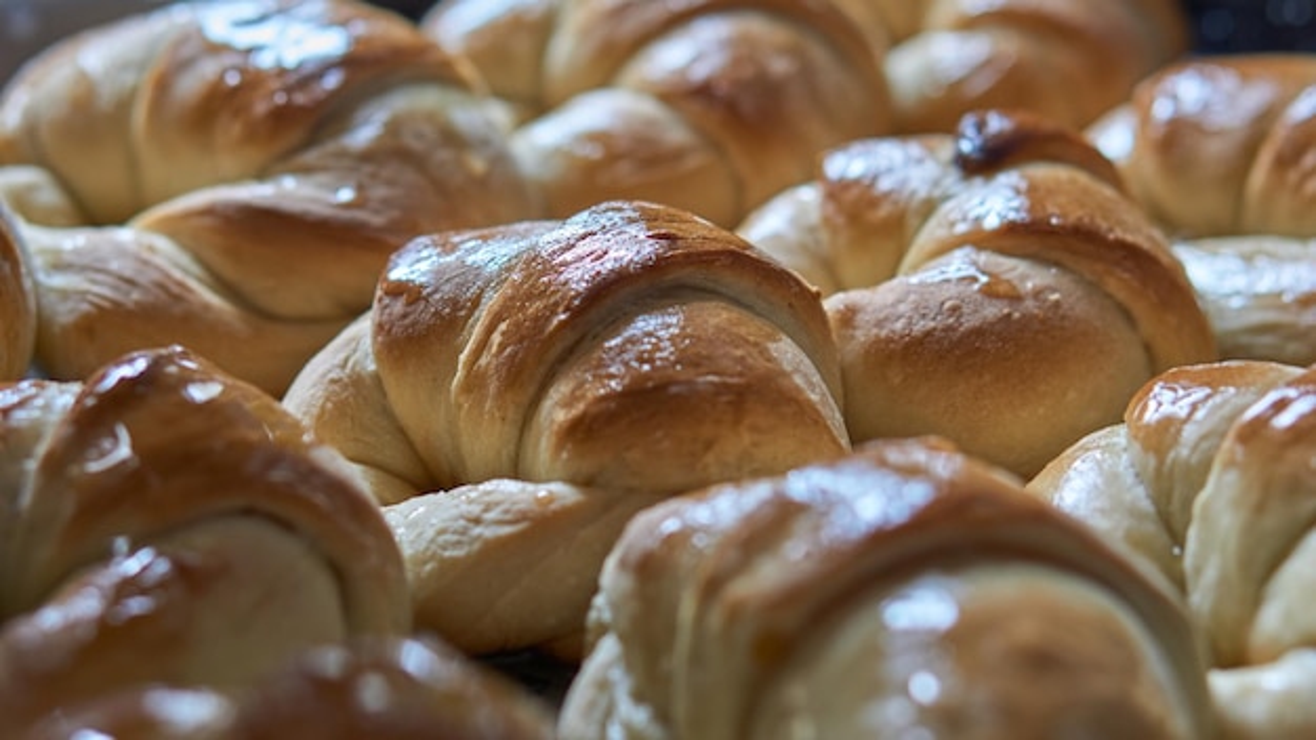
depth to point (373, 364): 16.6 inches
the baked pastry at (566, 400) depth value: 15.3 inches
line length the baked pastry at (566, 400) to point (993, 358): 3.1 inches
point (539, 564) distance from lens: 15.1 inches
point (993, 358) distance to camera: 16.7 inches
